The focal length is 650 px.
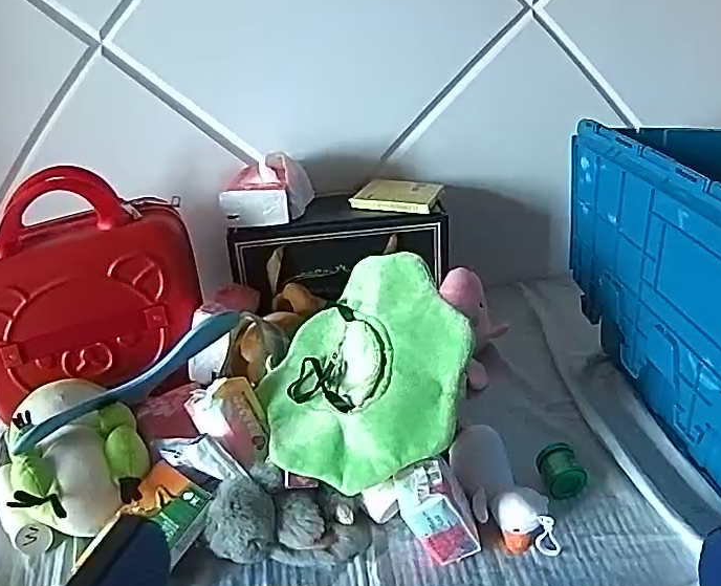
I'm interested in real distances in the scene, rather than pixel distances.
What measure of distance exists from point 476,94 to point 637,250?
387 mm

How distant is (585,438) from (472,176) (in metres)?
0.436

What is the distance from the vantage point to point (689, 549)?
0.499 metres

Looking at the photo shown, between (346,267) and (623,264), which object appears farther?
(346,267)

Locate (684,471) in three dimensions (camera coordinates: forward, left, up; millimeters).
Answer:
(584, -331, -181)

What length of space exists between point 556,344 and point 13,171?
0.795 metres

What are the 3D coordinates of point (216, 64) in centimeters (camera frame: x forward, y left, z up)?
(80.7, 19.5, 30.3)

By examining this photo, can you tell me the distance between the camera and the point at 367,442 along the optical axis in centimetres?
51.8

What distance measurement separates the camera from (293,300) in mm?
765

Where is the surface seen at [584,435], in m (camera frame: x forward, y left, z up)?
(0.665, -0.244, -0.156)

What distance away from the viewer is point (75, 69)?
2.545 feet

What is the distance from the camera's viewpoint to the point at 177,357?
62.6 cm

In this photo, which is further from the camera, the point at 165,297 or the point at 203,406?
the point at 165,297

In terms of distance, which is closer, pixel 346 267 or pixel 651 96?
pixel 346 267

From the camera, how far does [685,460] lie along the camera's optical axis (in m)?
0.593

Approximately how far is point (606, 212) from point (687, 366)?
203 millimetres

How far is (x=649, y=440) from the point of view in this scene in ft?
2.088

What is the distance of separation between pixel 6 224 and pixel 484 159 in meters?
0.651

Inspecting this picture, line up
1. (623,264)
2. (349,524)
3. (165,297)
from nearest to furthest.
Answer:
1. (349,524)
2. (623,264)
3. (165,297)

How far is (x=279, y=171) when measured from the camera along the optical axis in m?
0.774

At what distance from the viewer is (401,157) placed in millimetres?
904

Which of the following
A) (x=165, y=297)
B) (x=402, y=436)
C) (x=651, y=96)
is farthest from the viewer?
(x=651, y=96)

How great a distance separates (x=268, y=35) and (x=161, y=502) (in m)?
0.589
